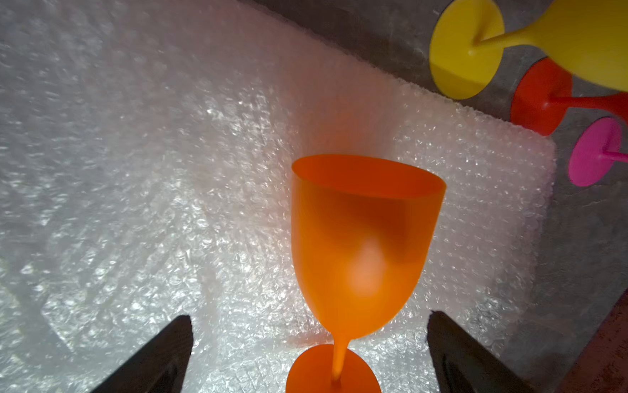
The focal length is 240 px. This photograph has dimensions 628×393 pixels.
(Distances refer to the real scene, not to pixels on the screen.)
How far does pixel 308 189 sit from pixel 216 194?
0.240 ft

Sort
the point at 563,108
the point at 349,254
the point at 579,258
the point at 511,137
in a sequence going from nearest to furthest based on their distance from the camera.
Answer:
the point at 349,254 < the point at 511,137 < the point at 563,108 < the point at 579,258

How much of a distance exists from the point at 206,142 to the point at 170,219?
0.05 meters

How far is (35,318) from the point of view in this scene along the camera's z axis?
150mm

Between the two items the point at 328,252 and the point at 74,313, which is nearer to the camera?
the point at 328,252

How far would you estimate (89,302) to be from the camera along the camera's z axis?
155 mm

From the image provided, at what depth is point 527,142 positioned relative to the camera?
209mm

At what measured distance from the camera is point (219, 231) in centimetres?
16.3

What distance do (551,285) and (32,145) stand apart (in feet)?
1.82

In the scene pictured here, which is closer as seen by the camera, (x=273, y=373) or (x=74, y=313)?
(x=74, y=313)

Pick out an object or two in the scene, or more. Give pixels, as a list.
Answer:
- glass (363, 243)

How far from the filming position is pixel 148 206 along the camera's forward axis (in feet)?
0.47

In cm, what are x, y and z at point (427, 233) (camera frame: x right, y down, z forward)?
(5.6, 1.7, 12.1)

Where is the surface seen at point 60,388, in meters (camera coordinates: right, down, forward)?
(-0.182, 0.129, 0.173)

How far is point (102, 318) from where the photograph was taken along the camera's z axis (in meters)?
0.16

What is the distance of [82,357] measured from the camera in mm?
169

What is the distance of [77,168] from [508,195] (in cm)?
32.2

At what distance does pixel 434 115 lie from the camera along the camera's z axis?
0.19 m
